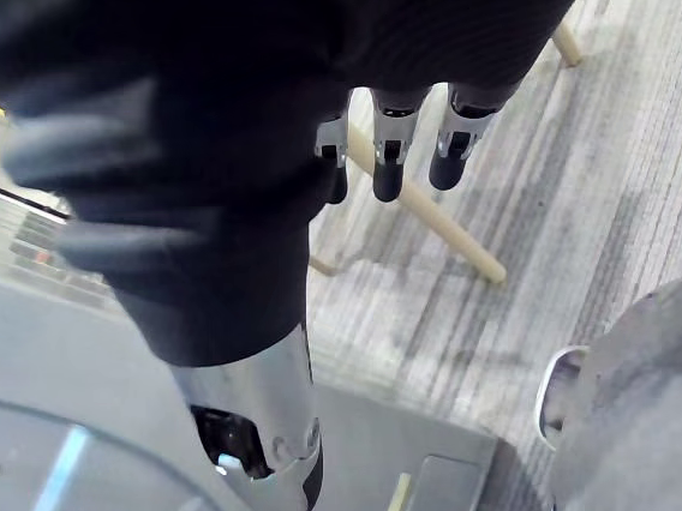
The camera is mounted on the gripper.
1. Point x=383, y=82 vs point x=82, y=312, which is nearer the lens?
point x=383, y=82
2. Point x=318, y=407 vs point x=227, y=406, which is nearer the lens?
point x=227, y=406
3. Point x=500, y=154 vs point x=454, y=486, which is nearer the lens?
point x=454, y=486
4. So how far is point x=454, y=486 from point x=318, y=407?
roughly 194 mm
5. If I'm looking through this camera, how far away is point x=30, y=371?
roughly 165 mm
6. How far is point x=30, y=371 to point x=383, y=82?
roughly 199 mm
